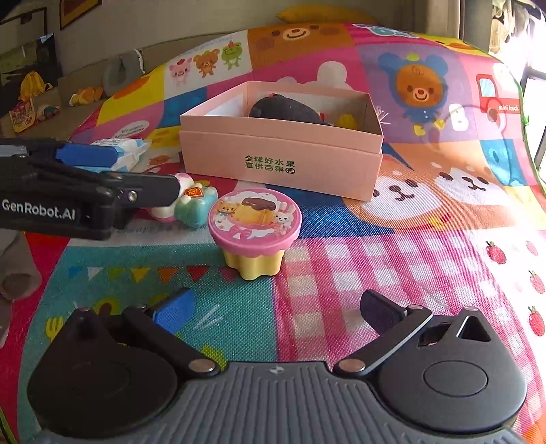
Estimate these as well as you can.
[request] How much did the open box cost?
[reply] The photo can't show what the box cost.
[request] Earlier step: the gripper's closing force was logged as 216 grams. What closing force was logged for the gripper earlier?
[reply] The logged closing force was 216 grams.
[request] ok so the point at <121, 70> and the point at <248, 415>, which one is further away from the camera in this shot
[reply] the point at <121, 70>
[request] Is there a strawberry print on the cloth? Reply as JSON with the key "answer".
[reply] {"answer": "yes"}
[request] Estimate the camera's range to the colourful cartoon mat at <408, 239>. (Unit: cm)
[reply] 19.4cm
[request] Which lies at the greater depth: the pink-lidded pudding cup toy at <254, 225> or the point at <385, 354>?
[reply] the pink-lidded pudding cup toy at <254, 225>
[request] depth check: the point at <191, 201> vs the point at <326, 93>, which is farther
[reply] the point at <326, 93>
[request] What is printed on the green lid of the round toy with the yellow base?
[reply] The lid is pink, with cartoon animals.
